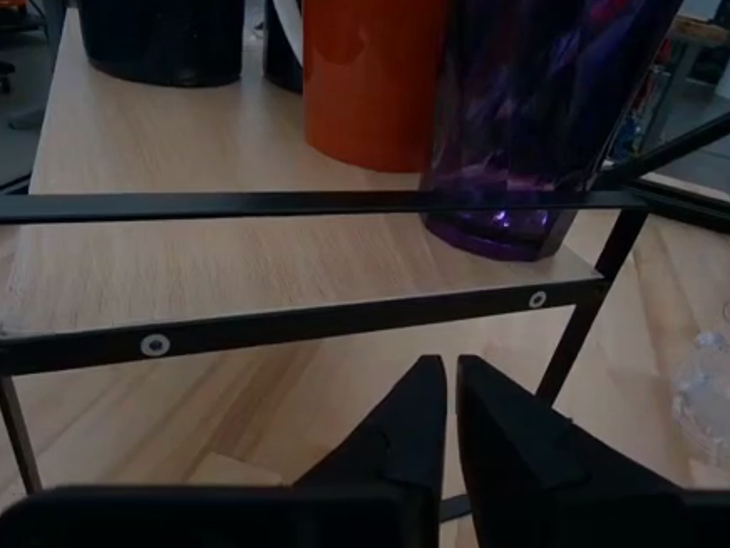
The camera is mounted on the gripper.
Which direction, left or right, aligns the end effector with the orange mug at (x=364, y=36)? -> Left, as far as I can tell.
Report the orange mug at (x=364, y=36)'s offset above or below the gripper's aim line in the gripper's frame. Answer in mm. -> It's 81 mm up.
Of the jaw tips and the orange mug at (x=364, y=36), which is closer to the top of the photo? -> The orange mug at (x=364, y=36) is closer to the top edge than the jaw tips.
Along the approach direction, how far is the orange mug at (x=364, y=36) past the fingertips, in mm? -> 170 mm in the pointing direction.
